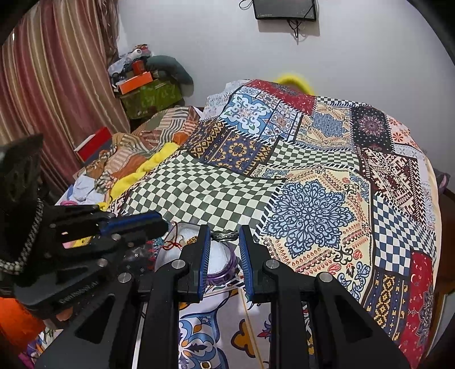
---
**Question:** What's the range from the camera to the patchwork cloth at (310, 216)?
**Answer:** 8.9 in or so.

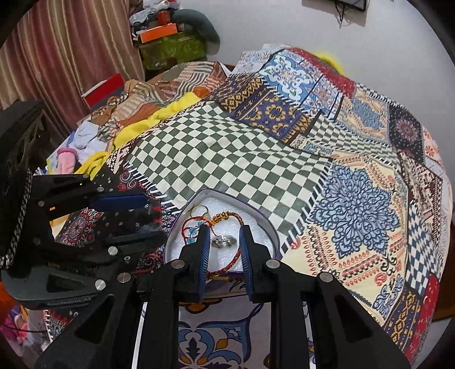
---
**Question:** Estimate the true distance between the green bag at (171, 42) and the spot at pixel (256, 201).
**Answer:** About 56.1 in, straight-line.

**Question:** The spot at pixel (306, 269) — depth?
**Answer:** 5.7 in, roughly.

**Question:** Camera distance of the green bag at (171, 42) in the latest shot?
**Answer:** Close to 37.9 in.

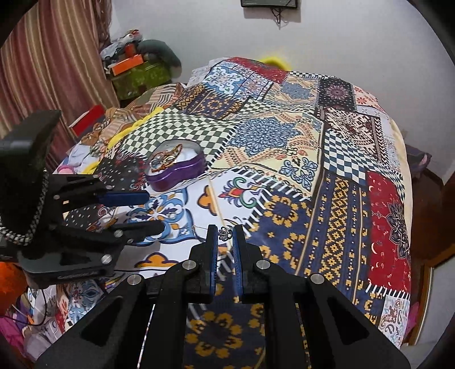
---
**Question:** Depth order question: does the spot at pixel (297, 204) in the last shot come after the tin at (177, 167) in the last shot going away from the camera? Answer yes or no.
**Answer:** No

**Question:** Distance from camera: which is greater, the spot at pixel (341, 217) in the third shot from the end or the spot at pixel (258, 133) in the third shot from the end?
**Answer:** That's the spot at pixel (258, 133) in the third shot from the end.

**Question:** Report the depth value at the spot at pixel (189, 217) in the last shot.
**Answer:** The camera is 7.5 in from the spot at pixel (189, 217) in the last shot.

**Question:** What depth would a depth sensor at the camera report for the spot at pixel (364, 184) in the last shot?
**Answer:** 8.5 in, roughly.

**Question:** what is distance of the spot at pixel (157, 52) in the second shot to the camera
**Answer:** Around 41.1 in.

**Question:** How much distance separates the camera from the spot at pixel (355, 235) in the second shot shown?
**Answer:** The depth is 5.9 in.

